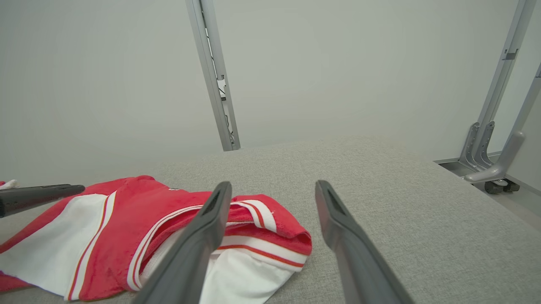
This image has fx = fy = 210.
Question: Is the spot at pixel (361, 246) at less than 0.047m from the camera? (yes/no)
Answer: No.

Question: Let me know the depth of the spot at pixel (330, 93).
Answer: 0.717m.

